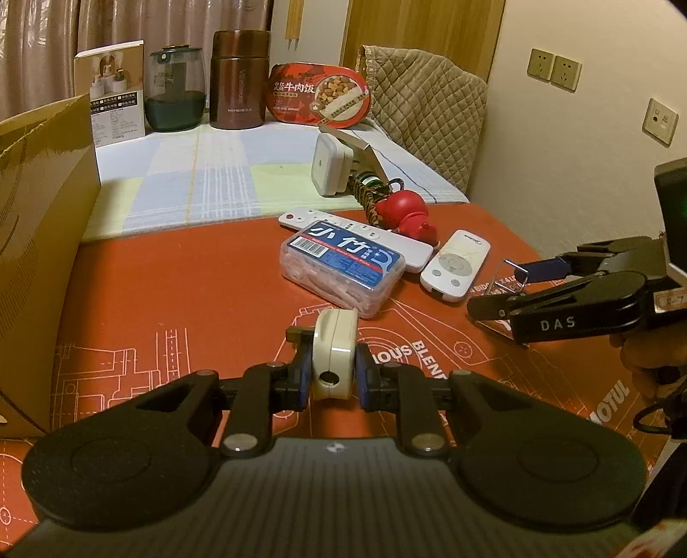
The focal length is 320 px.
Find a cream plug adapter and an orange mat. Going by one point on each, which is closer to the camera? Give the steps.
Cream plug adapter: pixel (332, 357), depth ~ 13.4 cm
Orange mat: pixel (193, 292), depth ~ 22.4 cm
Comparison: 13.4 < 22.4
Closer to the camera: cream plug adapter
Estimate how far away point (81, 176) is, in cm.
25.0
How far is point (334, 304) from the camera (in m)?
0.23
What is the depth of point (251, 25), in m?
1.08
